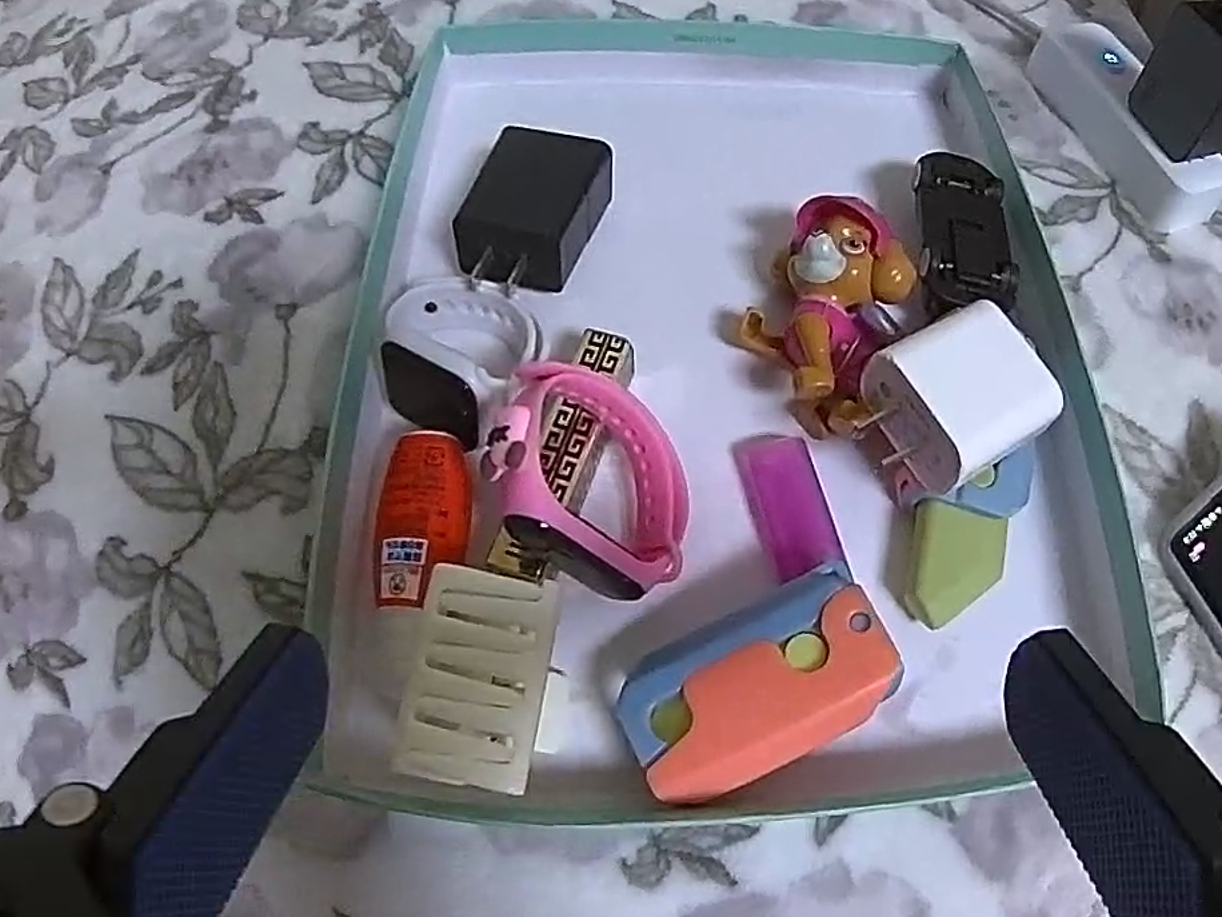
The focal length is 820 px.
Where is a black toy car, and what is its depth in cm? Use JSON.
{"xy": [965, 227], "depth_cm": 27.3}
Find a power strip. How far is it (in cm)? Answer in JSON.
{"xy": [1125, 124], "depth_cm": 31.6}
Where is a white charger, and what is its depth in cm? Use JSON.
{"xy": [965, 401], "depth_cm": 20.9}
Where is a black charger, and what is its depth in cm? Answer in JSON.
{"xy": [536, 207], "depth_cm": 26.2}
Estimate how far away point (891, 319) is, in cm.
24.7
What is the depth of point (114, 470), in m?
0.244
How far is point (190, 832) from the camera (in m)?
0.065
